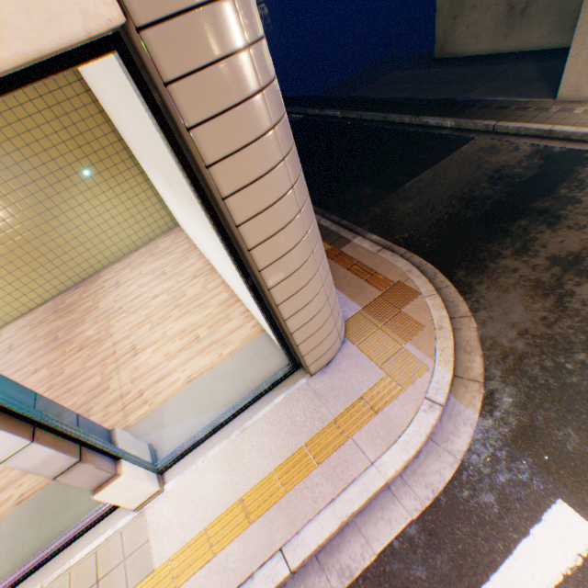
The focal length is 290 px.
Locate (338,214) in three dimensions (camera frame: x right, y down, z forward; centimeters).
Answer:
(120, -213, 789)

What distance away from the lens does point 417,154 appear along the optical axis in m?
8.88

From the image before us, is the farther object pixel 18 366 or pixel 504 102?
pixel 504 102

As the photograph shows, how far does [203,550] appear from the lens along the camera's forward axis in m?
3.42

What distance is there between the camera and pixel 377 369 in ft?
14.2

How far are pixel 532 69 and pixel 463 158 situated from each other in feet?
19.6

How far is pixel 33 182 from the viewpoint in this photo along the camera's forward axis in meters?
7.37

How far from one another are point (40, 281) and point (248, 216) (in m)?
9.00

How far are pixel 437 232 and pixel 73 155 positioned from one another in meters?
9.08

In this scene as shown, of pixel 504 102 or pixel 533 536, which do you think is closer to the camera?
pixel 533 536

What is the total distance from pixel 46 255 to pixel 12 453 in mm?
7532

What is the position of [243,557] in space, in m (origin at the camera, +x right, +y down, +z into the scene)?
(-0.56, 2.94, 3.28)

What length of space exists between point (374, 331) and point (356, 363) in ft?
2.11

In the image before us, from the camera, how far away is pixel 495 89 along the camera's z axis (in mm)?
9961

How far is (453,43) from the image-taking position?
13.4 metres

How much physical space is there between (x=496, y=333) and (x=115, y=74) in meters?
5.70

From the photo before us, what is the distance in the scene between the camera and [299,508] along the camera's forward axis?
345cm

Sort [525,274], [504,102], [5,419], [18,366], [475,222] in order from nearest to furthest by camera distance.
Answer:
[5,419] → [525,274] → [475,222] → [18,366] → [504,102]

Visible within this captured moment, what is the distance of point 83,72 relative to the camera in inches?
251

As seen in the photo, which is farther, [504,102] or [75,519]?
[504,102]

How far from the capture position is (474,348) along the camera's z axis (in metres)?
4.34

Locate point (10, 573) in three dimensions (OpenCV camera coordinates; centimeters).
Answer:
(-374, 369, 388)

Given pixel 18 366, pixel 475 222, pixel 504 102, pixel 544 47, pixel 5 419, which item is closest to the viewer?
pixel 5 419
